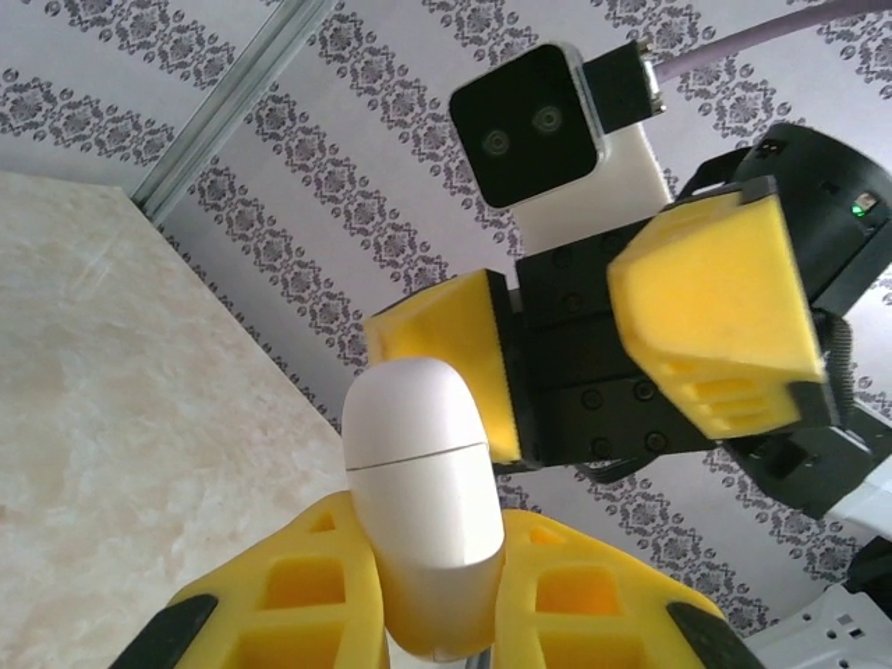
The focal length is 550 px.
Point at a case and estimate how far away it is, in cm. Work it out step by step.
Location: (418, 488)
Edges: (361, 522), (496, 494)
Apparent size = √((496 - 361)² + (522 - 494)²) = 138 px
Real size ≈ 1.9 cm
Depth = focal length × real size / apparent size = 550 × 1.9 / 138 = 7.6 cm
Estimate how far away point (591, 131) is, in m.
0.16
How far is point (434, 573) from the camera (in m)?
0.07
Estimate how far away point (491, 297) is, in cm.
16.4
